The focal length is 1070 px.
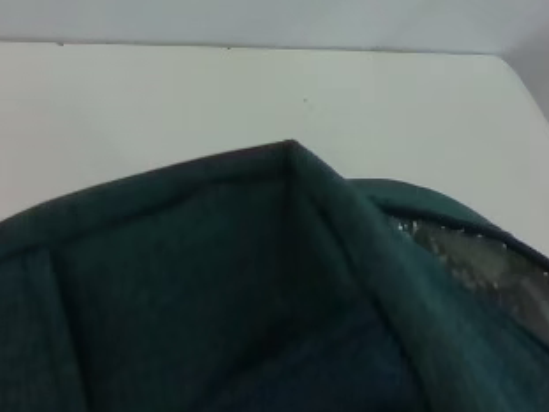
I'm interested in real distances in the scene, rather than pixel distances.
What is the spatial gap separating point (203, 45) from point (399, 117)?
0.176 metres

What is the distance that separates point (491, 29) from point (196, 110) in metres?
0.333

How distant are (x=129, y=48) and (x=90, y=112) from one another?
62 millimetres

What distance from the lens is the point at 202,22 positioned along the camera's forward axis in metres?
0.588

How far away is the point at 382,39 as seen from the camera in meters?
0.741

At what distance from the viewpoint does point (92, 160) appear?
0.509 meters

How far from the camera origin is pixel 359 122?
2.277ft

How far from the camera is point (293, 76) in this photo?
67.0 centimetres

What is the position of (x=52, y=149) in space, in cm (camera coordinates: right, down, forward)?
(-10.2, -2.6, 49.4)

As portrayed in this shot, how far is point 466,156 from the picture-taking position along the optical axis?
0.772 meters

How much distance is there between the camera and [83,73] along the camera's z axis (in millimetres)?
537

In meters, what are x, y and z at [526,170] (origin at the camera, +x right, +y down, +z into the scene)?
(0.194, -0.027, 0.829)

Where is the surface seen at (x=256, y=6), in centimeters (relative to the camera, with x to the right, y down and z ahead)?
(-1.0, -11.3, 60.3)

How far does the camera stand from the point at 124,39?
0.565 meters

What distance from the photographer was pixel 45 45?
1.733ft

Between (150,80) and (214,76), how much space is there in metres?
0.052

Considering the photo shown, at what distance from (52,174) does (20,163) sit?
0.016 meters

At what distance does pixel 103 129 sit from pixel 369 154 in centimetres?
21.4
